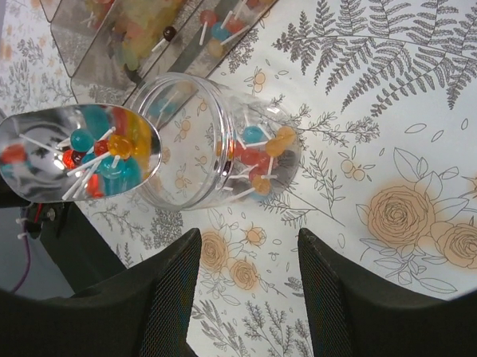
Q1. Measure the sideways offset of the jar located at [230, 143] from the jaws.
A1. left: 0.4in

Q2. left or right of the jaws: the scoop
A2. left

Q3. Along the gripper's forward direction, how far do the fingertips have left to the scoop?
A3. 2.6in

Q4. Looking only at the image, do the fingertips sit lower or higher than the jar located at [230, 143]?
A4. lower

